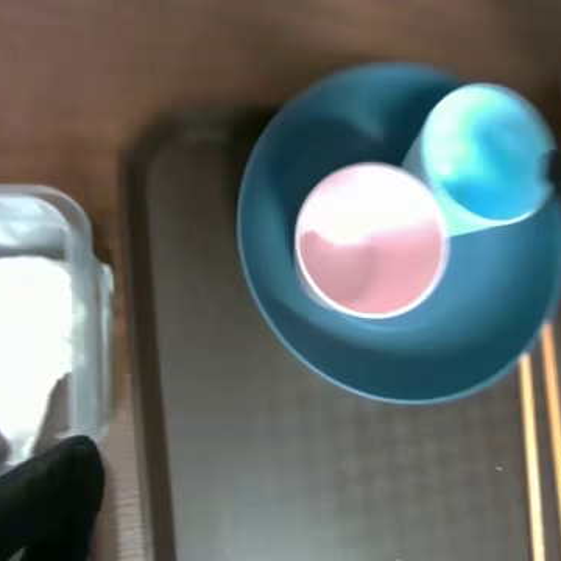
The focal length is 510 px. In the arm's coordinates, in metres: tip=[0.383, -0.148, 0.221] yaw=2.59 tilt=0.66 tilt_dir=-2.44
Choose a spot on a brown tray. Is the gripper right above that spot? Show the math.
Brown tray: at (299, 472)
Where the gripper would land: (245, 395)
Offset right in the picture: about 0.035 m
Offset up in the picture: about -0.047 m
Picture right, in the arm's axes = (cos(yaw), sin(yaw)) = (cos(2.59), sin(2.59)) = (-0.852, 0.524)
Picture up, in the arm's axes = (-sin(yaw), cos(yaw)) = (-0.524, -0.852)
Move = offset right * picture right + offset up * picture up = 0.035 * (-0.852, 0.524) + (-0.047) * (-0.524, -0.852) = (-0.005, 0.058) m
Target = tip + move = (0.383, -0.148) + (-0.005, 0.058) = (0.378, -0.090) m
Length of the move = sqrt((-0.005)^2 + 0.058^2) = 0.058 m
Lined up (within 0.02 m)? 0.058 >= 0.02, so no
